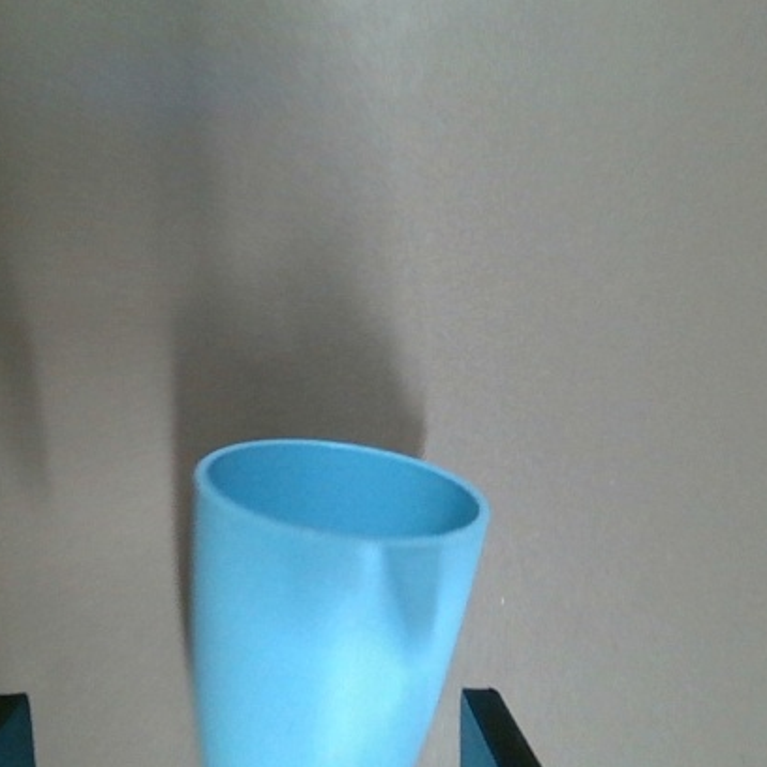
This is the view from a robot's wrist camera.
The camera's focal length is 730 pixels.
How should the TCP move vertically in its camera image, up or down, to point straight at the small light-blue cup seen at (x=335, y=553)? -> Up
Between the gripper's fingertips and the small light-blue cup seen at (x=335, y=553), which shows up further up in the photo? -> The small light-blue cup seen at (x=335, y=553)
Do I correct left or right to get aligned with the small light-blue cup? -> Right
